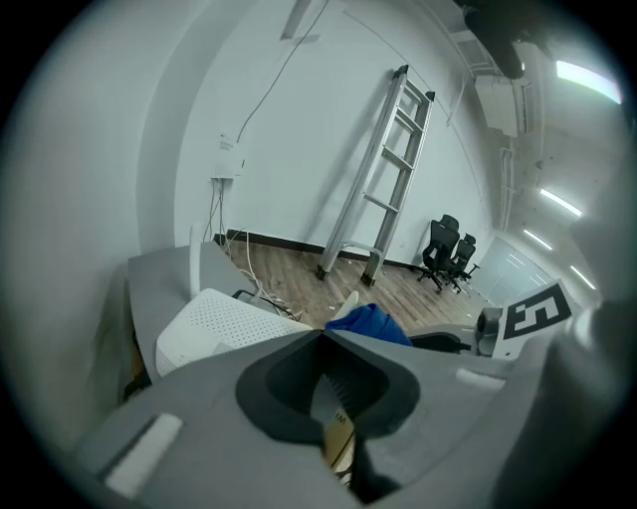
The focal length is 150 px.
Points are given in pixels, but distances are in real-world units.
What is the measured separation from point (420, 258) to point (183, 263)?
2749mm

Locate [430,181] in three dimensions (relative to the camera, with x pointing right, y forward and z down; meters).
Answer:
(1.291, 1.421, -0.843)

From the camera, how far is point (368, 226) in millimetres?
1469

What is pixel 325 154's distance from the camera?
98.2 centimetres

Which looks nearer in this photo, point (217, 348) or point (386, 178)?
point (217, 348)

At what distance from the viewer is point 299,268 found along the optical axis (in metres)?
1.085

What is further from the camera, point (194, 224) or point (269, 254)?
point (269, 254)

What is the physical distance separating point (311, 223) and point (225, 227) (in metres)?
0.663

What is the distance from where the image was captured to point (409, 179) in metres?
0.976

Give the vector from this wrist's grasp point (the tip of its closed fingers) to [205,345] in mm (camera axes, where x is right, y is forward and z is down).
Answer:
(-134, 15, 49)

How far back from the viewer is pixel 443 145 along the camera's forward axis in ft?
3.967

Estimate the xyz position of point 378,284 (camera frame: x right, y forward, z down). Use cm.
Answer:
(55.9, 136.1, 30.4)

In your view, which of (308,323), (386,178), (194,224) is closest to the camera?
(194,224)

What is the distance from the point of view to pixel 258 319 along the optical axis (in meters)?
0.190

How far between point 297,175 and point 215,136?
64.8 cm

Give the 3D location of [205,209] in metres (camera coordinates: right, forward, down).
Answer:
(-0.487, 0.532, -0.187)

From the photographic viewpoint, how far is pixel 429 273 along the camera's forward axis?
80.47 inches

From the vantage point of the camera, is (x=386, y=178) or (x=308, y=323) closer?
(x=308, y=323)

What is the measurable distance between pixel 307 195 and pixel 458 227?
1906mm

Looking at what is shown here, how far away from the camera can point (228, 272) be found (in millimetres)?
280

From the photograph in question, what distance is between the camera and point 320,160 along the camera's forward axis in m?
0.996

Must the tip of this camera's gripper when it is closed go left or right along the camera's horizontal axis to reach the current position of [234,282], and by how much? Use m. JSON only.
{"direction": "left", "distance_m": 0.175}

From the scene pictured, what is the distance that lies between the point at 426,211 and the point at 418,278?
3.222ft

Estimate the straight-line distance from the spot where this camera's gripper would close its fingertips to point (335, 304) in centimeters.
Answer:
84.4

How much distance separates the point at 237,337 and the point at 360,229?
1441 millimetres

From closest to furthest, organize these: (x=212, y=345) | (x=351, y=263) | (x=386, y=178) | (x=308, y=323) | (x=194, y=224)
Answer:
(x=212, y=345) → (x=194, y=224) → (x=308, y=323) → (x=386, y=178) → (x=351, y=263)

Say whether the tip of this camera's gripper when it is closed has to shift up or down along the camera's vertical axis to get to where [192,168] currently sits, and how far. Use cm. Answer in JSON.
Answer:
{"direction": "up", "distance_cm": 29.2}
